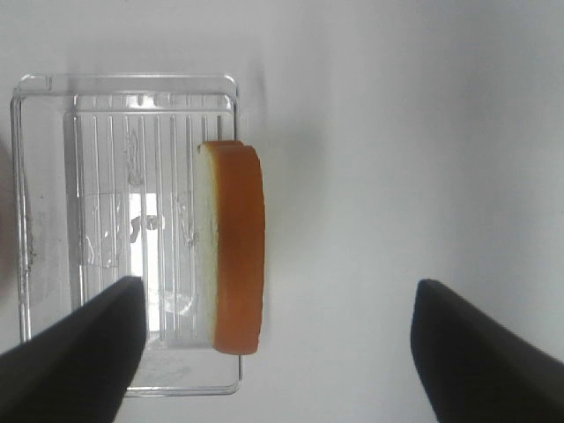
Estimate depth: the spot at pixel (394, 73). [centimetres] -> 30.7 cm
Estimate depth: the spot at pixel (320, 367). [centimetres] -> 32.3 cm
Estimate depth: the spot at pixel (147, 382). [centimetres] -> 32.2 cm
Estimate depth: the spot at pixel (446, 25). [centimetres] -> 30.5 cm
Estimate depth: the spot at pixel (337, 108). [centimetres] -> 30.8 cm
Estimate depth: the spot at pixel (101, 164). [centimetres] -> 30.9 cm
